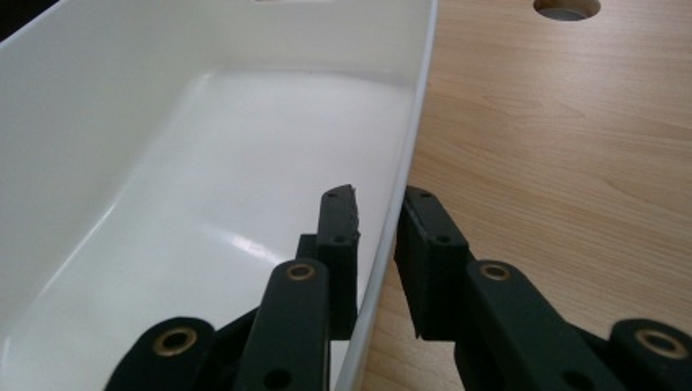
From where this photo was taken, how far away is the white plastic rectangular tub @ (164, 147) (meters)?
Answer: 0.247 meters
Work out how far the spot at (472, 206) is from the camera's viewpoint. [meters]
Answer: 0.193 meters
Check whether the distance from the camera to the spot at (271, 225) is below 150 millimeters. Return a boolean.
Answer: false
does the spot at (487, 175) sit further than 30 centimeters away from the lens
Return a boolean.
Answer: false
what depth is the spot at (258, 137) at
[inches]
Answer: 9.5 inches
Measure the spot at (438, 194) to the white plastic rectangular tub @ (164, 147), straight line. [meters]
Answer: 0.188 meters
